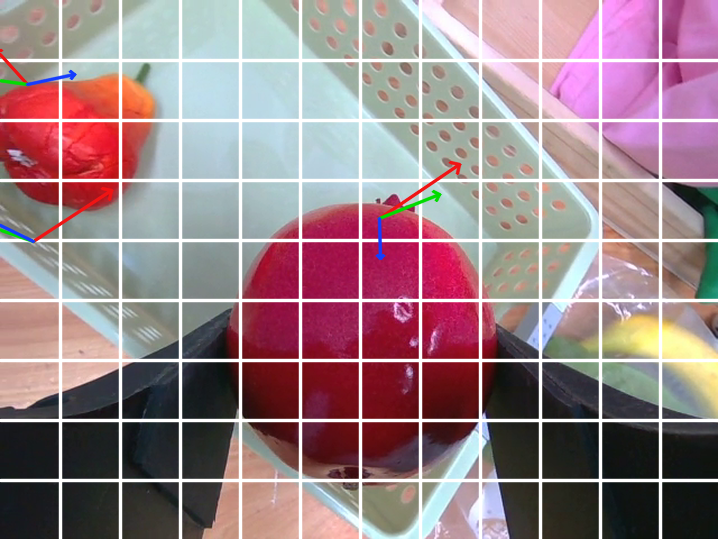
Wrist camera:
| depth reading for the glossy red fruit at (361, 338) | 92 millimetres |
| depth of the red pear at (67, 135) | 184 millimetres |
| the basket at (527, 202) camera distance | 273 millimetres |
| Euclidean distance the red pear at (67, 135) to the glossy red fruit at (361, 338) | 172 millimetres |
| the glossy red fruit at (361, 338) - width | 69 millimetres |
